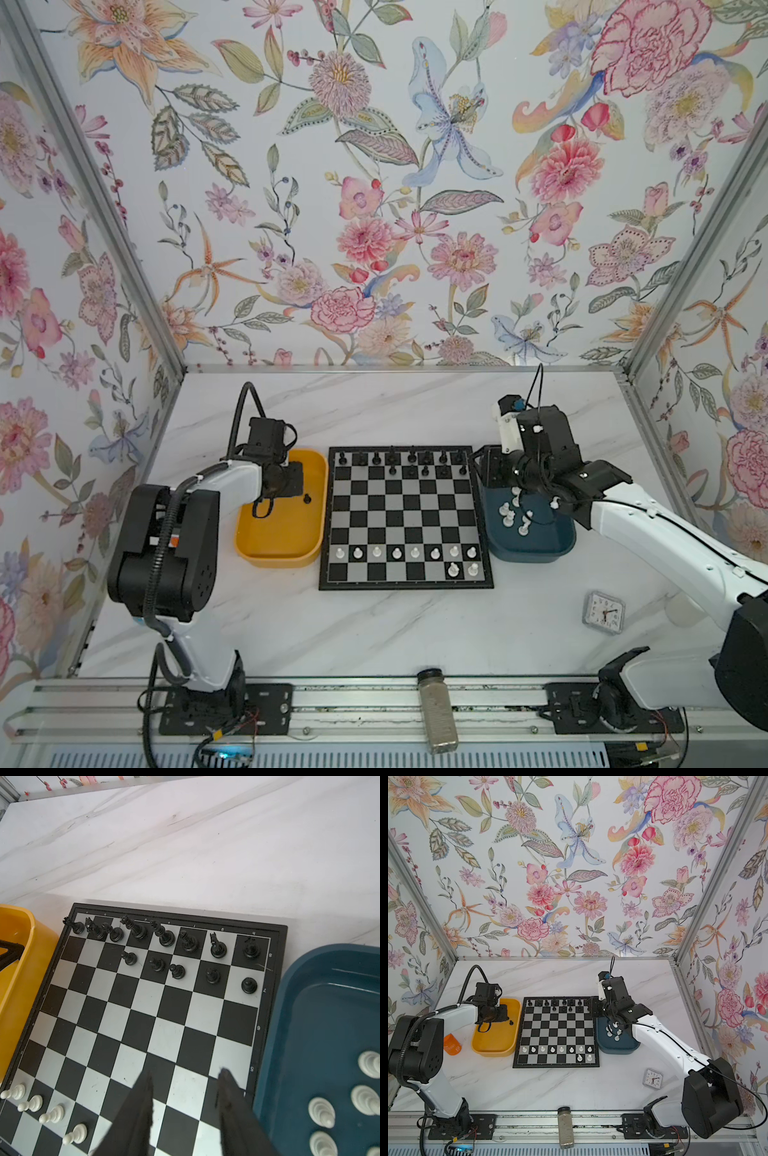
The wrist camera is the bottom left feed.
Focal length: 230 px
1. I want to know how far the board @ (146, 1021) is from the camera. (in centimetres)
27.0 cm
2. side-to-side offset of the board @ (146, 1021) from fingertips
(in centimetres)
3.9 cm to the left
